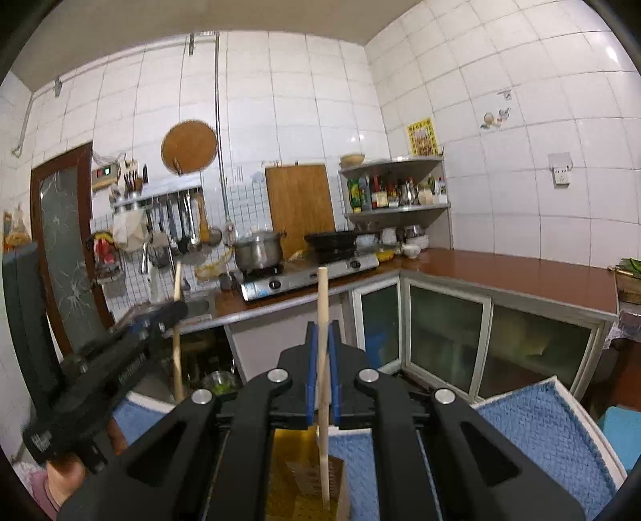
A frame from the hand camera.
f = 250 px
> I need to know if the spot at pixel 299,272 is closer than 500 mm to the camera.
No.
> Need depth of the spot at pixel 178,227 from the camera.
It's roughly 1253 mm from the lens.
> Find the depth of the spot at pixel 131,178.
Depth: 1056 mm.
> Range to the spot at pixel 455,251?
Close to 1451 mm.
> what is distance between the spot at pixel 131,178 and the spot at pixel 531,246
Somewhere around 2308 mm.
